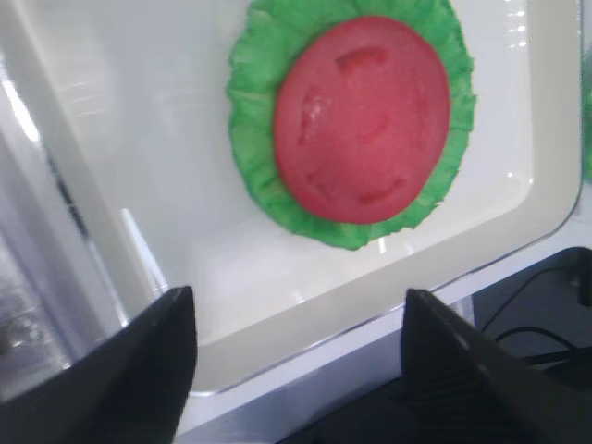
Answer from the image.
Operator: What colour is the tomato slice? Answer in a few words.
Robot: Red
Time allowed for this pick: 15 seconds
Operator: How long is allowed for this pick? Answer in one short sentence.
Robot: The pick is allowed 15 seconds.
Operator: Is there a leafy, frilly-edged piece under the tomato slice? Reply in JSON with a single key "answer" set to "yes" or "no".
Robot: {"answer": "yes"}
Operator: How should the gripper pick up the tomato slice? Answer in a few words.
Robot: Gently, by its edges
Operator: Which is nearer in depth, the spot at x=7, y=202 or the spot at x=456, y=304? Format: JSON
Robot: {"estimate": "spot at x=7, y=202"}
